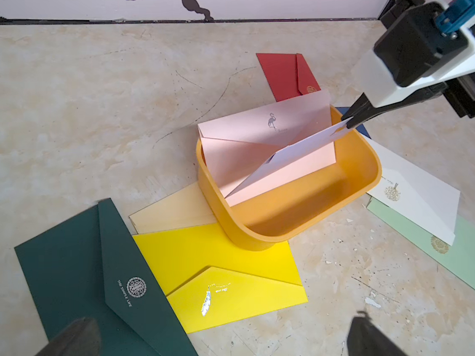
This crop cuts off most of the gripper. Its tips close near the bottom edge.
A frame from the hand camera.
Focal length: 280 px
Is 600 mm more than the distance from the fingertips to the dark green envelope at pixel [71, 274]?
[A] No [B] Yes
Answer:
[B]
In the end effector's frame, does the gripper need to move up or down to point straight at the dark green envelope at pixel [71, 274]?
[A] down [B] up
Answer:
[A]
